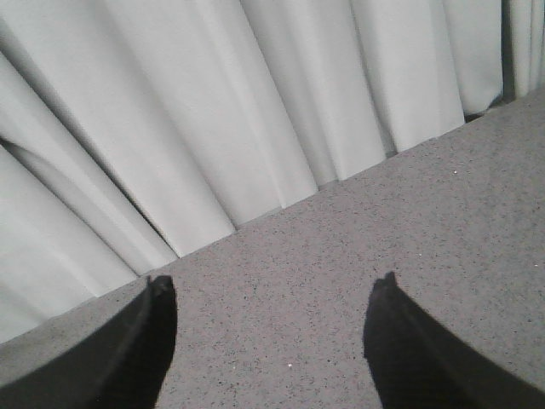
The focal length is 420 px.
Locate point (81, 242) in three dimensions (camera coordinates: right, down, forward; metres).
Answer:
(-0.283, 0.081, 0.623)

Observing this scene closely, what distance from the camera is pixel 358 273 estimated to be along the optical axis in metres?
0.59

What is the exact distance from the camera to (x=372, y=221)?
0.65 metres

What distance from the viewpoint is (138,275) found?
70.5 centimetres

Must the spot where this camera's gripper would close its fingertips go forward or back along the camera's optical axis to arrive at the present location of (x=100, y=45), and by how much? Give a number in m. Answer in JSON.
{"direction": "forward", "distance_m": 0.366}

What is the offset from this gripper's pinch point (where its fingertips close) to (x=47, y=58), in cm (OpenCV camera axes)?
(-24.7, -17.4, 34.7)

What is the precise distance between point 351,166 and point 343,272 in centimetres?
20.0

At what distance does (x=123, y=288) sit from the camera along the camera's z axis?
2.280 ft

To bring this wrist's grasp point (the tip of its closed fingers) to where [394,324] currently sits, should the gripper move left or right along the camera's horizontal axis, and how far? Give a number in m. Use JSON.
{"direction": "right", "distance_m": 0.027}

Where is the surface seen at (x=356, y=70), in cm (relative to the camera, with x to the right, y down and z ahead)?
(12.2, -17.2, 61.7)

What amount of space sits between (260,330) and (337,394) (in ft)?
0.44

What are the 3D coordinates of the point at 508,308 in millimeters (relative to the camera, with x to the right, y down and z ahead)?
(277, 142, 499)

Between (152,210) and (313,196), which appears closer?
(152,210)

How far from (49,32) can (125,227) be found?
0.29 m

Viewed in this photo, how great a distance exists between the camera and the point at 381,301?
10.1cm

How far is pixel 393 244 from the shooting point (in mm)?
607

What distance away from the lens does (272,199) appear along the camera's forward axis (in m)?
0.71

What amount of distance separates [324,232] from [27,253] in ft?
1.43

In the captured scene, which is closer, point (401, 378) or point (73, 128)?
point (401, 378)

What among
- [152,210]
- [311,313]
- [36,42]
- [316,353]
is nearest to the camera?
[36,42]

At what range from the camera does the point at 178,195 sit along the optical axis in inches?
24.75

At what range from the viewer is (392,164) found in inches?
28.45

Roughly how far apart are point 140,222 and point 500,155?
568 millimetres

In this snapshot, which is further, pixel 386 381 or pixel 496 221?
pixel 496 221

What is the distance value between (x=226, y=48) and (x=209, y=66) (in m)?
0.06

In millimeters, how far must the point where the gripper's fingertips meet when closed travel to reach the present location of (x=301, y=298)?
488

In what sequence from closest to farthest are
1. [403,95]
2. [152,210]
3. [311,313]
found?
[311,313] → [152,210] → [403,95]
